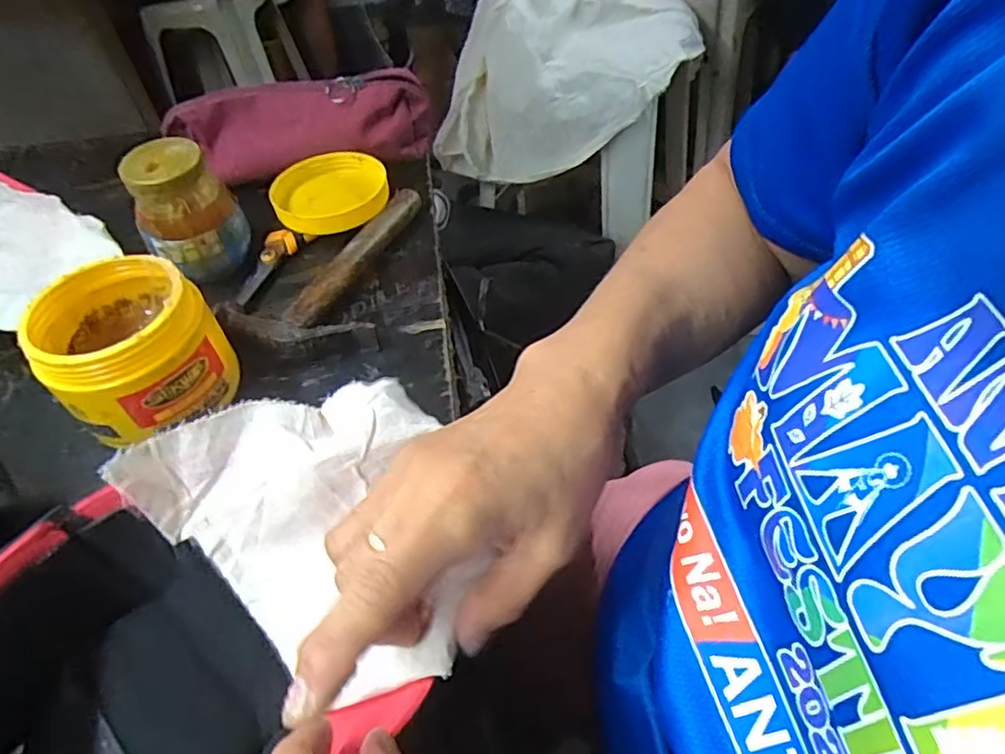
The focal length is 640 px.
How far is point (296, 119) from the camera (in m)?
0.54
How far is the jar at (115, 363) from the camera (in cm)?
38.8
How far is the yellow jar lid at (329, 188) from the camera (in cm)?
53.8
